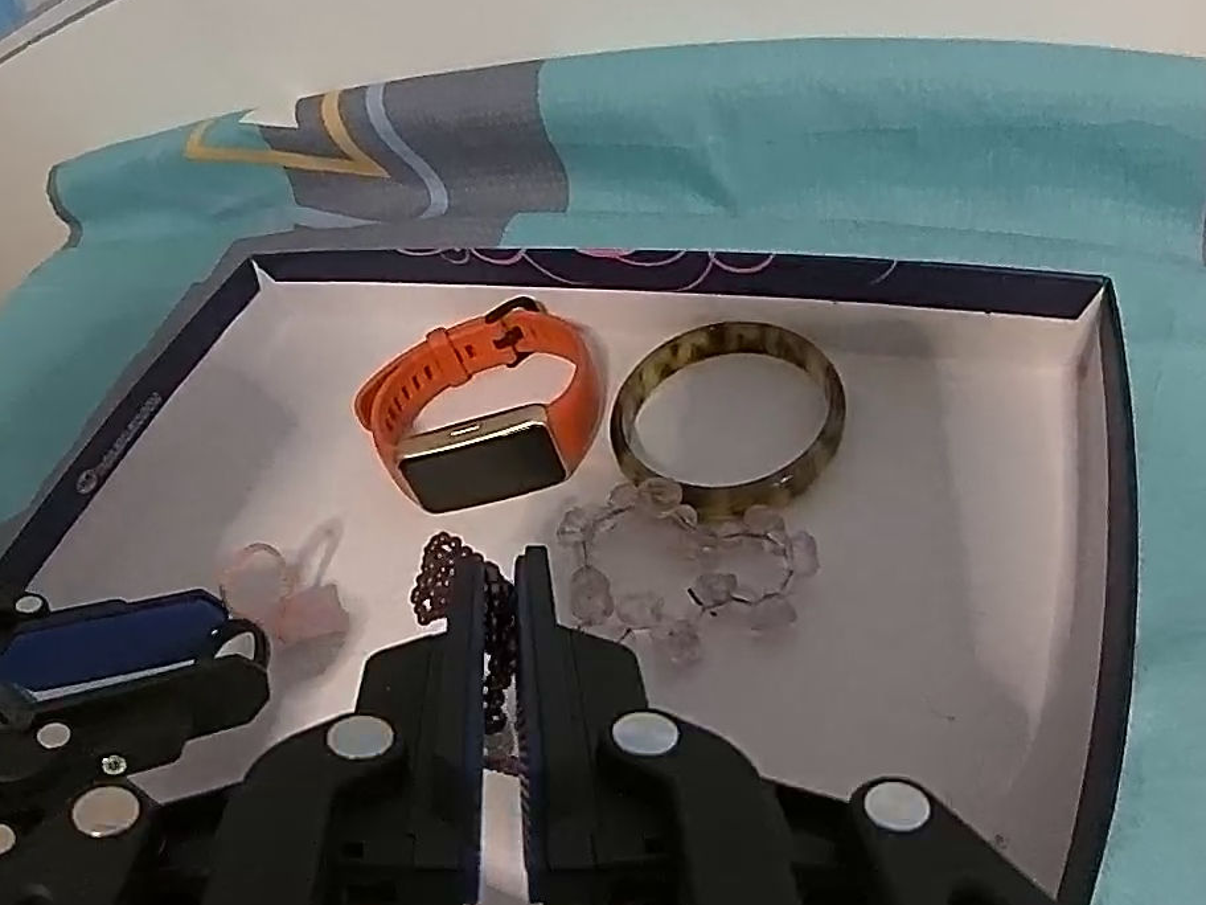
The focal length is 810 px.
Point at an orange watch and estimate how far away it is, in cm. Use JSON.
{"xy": [512, 453], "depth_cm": 20.6}
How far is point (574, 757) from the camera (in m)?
0.08
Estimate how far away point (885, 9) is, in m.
0.23
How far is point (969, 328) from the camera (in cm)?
18.1
